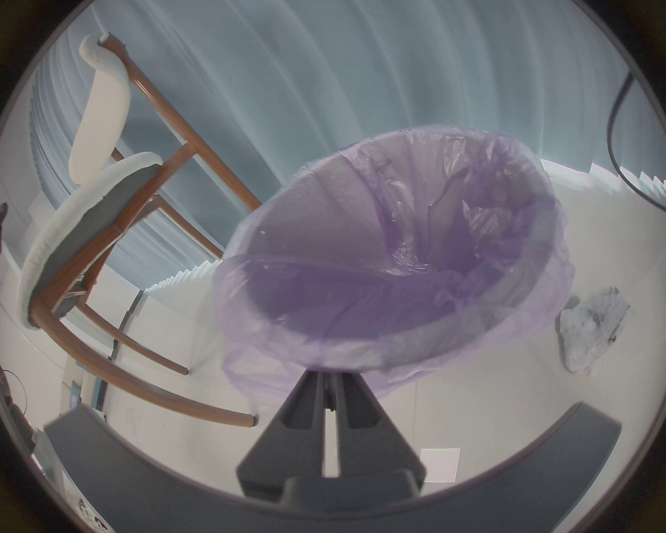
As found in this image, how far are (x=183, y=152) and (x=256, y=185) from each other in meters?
0.182

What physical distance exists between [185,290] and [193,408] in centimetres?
91.6

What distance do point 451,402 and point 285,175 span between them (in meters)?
0.546

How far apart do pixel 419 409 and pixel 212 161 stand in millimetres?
543

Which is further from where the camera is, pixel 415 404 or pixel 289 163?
pixel 289 163

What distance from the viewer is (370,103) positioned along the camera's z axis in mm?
276

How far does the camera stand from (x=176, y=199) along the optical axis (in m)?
0.460

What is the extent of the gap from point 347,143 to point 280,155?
163mm

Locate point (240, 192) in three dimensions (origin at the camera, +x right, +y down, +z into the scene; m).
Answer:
(-0.201, -0.162, 0.350)

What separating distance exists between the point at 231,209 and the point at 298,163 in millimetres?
288

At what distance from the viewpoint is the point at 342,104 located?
268 millimetres

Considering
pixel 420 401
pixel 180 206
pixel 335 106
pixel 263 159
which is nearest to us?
pixel 420 401

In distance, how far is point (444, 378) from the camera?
0.199m

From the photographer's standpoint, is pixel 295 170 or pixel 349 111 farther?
pixel 295 170

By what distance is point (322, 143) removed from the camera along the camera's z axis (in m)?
0.382

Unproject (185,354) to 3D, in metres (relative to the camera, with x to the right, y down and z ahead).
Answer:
(-0.551, 0.326, 0.512)

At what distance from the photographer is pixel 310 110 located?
1.061 feet

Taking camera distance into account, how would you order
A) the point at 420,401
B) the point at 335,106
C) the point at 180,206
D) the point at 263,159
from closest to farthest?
the point at 420,401 < the point at 335,106 < the point at 263,159 < the point at 180,206

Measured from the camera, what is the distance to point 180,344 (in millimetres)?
562

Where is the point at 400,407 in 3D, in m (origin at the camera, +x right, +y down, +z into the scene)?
(0.092, 0.188, 0.194)

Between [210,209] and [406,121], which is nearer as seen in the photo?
[406,121]

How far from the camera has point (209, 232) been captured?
55.9cm

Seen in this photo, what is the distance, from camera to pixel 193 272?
922mm
